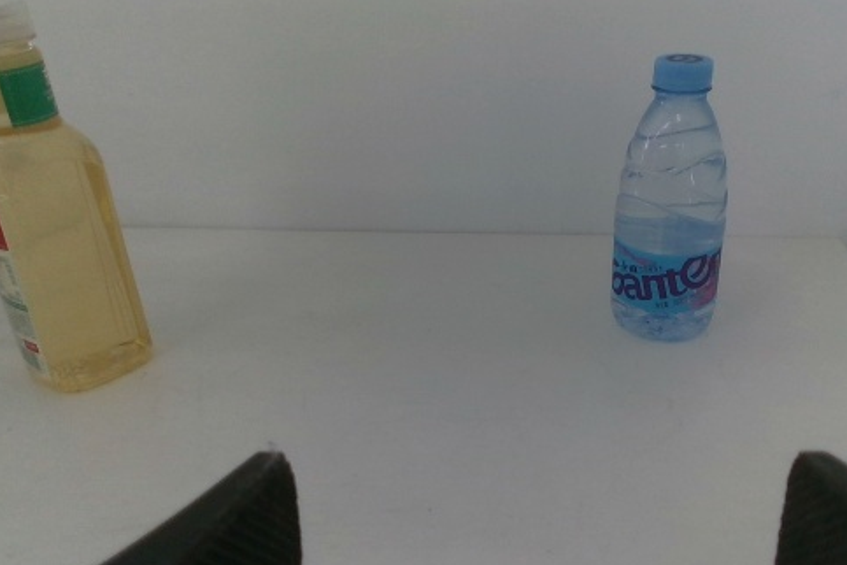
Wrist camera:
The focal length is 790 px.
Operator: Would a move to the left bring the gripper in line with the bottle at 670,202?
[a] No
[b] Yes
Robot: [a]
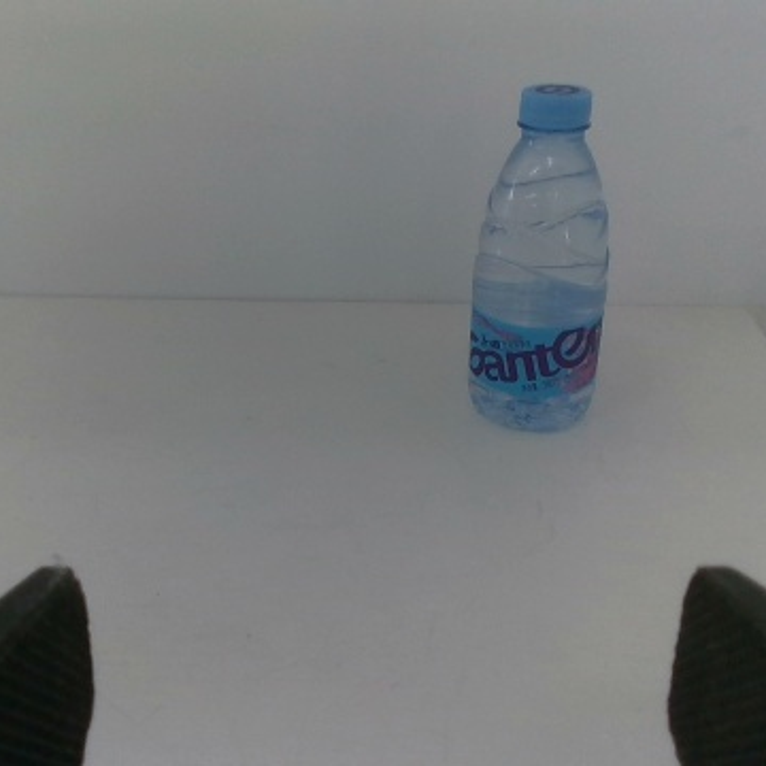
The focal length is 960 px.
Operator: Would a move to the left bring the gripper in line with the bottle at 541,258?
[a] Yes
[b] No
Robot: [b]
